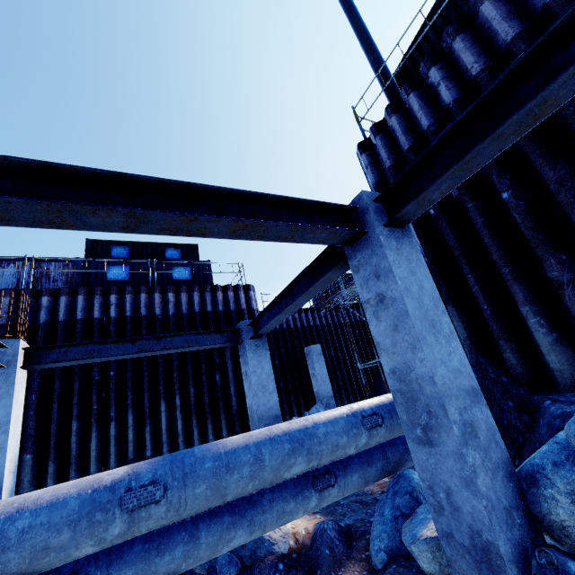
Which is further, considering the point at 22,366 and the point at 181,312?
the point at 181,312

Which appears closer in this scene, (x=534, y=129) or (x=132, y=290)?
(x=534, y=129)

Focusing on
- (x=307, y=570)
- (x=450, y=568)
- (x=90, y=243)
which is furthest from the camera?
(x=90, y=243)

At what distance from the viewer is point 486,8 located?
446 centimetres

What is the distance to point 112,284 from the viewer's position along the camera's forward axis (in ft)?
43.7

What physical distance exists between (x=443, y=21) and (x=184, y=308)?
1174cm

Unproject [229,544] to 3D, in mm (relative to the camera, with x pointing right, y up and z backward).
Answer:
(-737, -3260, -3654)

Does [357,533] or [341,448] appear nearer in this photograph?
[341,448]

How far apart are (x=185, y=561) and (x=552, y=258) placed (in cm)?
599

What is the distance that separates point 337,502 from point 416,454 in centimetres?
451

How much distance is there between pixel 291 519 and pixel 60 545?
2770 mm

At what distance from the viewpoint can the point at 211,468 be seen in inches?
132

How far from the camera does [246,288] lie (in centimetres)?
1346

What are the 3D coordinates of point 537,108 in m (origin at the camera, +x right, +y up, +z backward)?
(1.90, 1.36, -2.19)

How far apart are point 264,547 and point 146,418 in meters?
6.56

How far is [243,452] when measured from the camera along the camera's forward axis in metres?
3.60

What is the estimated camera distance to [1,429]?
4.87 metres

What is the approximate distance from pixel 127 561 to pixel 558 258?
21.0 feet

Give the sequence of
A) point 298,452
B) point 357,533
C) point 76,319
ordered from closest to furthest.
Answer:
point 298,452 < point 357,533 < point 76,319

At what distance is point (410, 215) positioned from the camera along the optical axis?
3.27 meters

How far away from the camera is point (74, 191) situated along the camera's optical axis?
228cm

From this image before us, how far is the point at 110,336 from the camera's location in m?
10.2

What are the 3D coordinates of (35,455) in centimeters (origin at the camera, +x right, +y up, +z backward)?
(-722, -482, -823)
